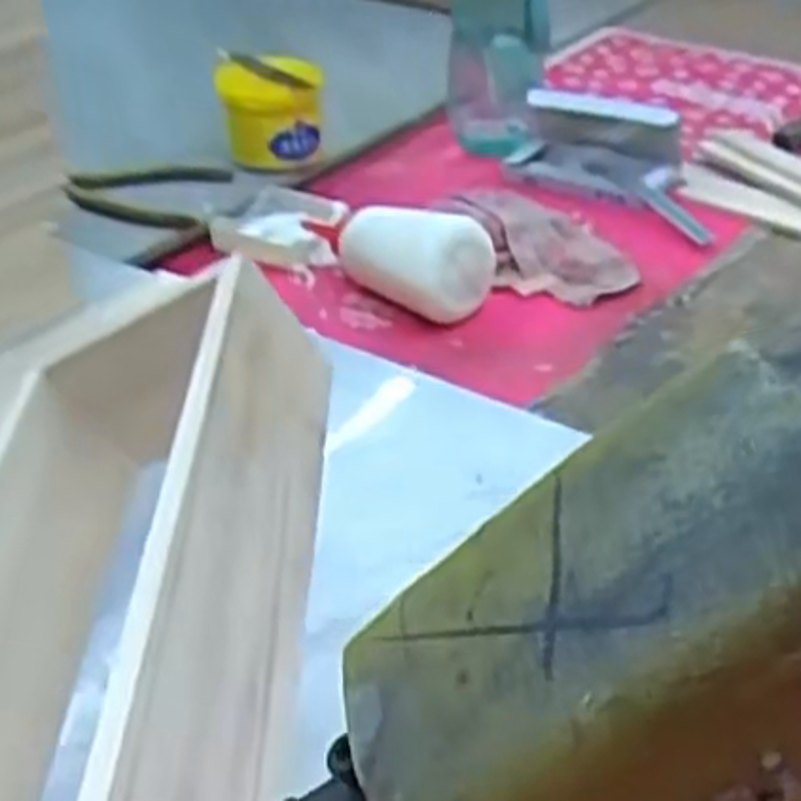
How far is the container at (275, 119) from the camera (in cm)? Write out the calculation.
Opposite edges: (268, 54), (268, 171)
Actual span ≈ 9.0 cm
Apparent span = 171 - 54 = 117 px
Focal length ≈ 1200 px
Distance from the camera = focal length · actual span / apparent span = 1200 · 9.0 / 117 = 92.3 cm
